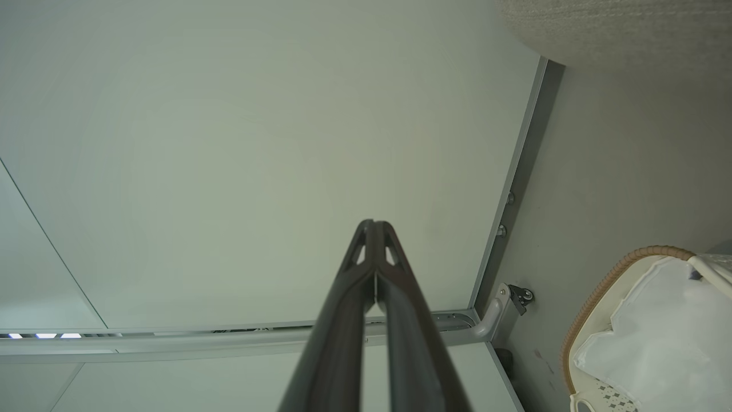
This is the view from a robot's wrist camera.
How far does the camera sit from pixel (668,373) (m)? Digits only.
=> 0.350
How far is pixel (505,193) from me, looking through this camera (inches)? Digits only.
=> 28.5
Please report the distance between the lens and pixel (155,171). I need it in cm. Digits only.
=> 60.7
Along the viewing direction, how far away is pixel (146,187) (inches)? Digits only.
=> 24.5
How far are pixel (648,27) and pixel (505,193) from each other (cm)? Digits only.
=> 61.0
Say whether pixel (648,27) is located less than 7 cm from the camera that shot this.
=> Nope.
